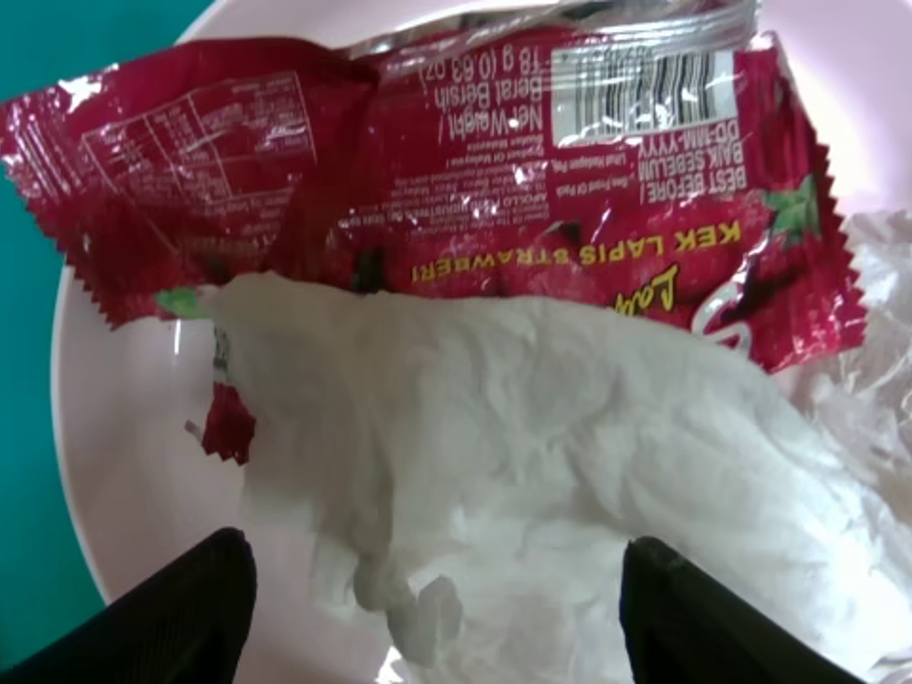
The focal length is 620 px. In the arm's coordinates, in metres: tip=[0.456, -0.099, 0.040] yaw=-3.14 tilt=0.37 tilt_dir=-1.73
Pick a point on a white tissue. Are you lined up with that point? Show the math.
White tissue: pixel (500, 434)
Going straight down, the gripper lands at: (434, 562)
Gap right in the picture ≈ 0.009 m
Gap up in the picture ≈ 0.022 m
Picture right, in the arm's axes = (cos(yaw), sin(yaw)) = (cos(-3.14), sin(-3.14)) = (-1.000, -0.002)
Picture up, in the arm's axes = (-sin(yaw), cos(yaw)) = (0.002, -1.000)
Move = gap right · picture right + gap up · picture up = 0.009 · (-1.000, -0.002) + 0.022 · (0.002, -1.000) = (-0.009, -0.022) m
Goal = tip + move = (0.456, -0.099) + (-0.009, -0.022) = (0.447, -0.121) m
Length of the move = √((-0.009)² + (-0.022)²) = 0.024 m
Lined up (within 0.02 m)? 0.024 ≥ 0.02, so no
